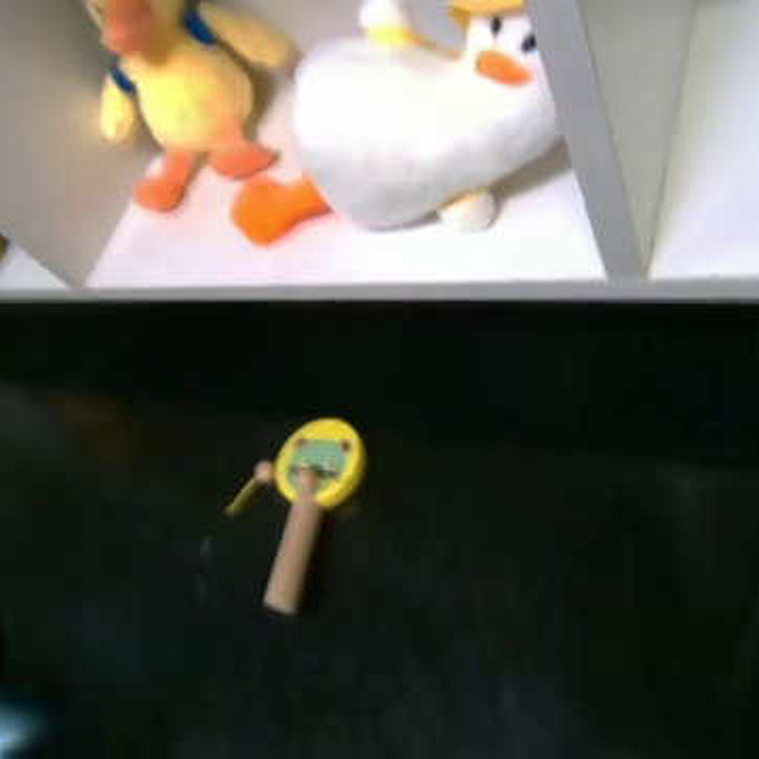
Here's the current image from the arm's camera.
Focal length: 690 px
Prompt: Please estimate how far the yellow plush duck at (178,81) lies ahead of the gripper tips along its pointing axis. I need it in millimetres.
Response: 340 millimetres

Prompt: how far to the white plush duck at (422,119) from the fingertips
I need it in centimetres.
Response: 20.3 centimetres

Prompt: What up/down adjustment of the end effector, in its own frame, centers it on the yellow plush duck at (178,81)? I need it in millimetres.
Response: up: 45 millimetres

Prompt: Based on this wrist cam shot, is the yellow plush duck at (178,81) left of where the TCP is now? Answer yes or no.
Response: yes

